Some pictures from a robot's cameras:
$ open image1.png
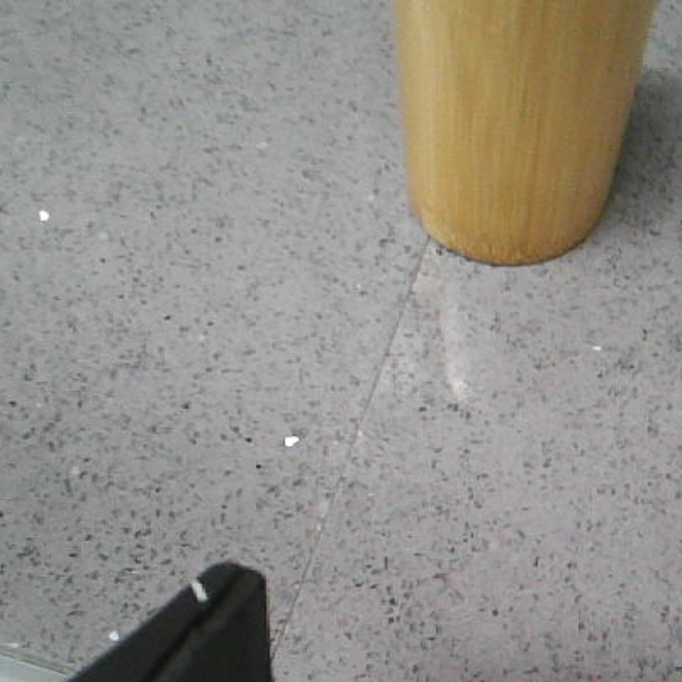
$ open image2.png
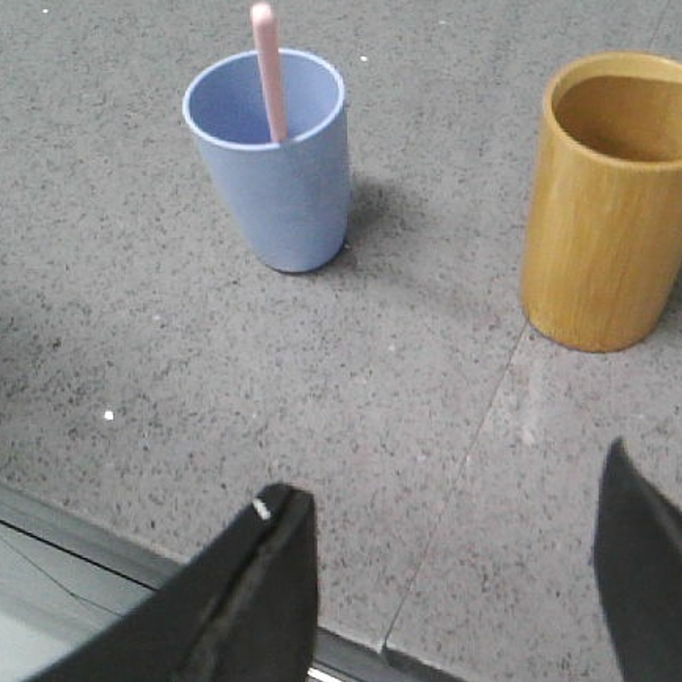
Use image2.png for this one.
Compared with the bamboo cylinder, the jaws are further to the left in the image.
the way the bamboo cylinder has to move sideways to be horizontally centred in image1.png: left.
